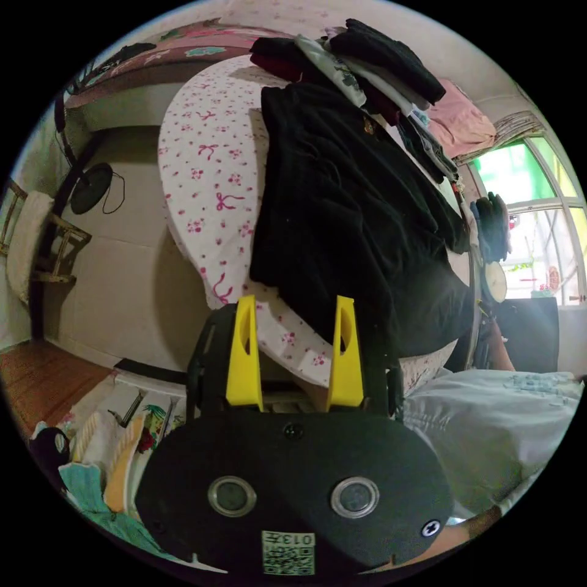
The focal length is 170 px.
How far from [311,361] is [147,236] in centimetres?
112.6

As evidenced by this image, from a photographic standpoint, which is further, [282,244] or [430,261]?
[430,261]

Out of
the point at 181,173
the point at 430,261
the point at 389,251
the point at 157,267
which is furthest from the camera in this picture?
the point at 157,267

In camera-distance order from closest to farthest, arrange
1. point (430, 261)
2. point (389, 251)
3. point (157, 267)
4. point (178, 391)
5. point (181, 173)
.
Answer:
point (181, 173), point (389, 251), point (430, 261), point (178, 391), point (157, 267)

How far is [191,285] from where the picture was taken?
0.87 meters

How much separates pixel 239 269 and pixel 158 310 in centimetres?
93.0

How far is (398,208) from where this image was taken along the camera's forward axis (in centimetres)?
29.5

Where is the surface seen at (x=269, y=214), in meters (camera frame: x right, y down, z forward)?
(-0.031, -0.097, 0.186)

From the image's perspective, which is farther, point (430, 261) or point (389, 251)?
point (430, 261)

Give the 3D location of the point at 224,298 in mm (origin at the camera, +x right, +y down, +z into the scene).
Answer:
(-79, 1, 178)

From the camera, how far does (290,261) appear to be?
18.8 cm

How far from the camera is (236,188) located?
18.3 cm

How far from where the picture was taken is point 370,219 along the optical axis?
25.1 cm

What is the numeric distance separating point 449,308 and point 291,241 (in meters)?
0.57

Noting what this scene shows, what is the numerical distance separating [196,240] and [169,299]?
884 mm

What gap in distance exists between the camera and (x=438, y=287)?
0.39 metres

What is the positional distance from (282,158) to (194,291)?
2.955 feet

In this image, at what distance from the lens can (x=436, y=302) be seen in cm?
37.7

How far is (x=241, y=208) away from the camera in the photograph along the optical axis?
0.19m

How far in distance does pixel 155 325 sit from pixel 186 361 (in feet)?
0.89

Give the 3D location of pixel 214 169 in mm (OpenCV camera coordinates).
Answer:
(-105, -163, 169)

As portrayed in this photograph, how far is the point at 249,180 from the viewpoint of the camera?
0.621 feet

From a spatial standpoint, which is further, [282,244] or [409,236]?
[409,236]
